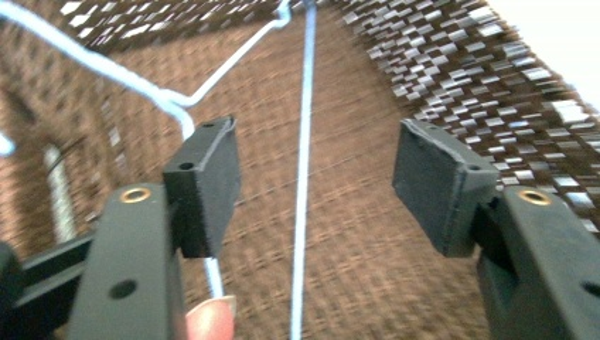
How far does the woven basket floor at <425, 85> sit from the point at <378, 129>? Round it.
Just about 5 centimeters.

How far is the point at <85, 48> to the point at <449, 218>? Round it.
It's about 31 centimeters.

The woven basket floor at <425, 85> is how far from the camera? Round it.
Estimated at 26 centimeters.

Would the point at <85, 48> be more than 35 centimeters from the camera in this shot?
no

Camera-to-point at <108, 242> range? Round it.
Estimated at 6 centimeters.

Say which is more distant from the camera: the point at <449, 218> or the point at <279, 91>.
The point at <279, 91> sits farther back.

